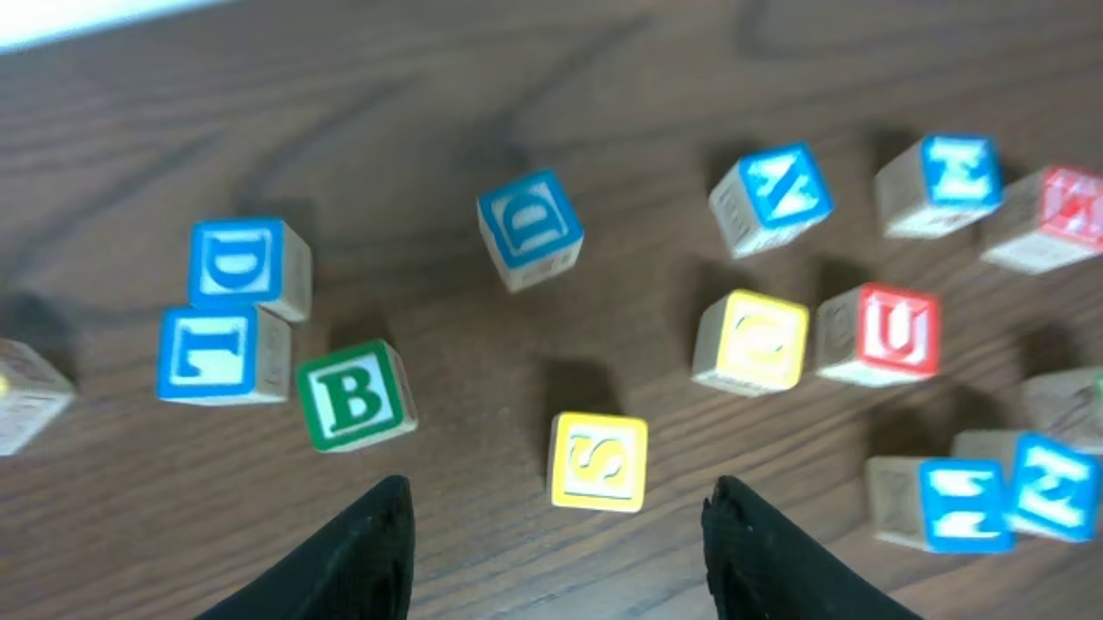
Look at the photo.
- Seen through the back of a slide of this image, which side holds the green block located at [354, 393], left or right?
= right
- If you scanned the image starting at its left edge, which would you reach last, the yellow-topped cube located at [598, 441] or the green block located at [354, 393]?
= the yellow-topped cube
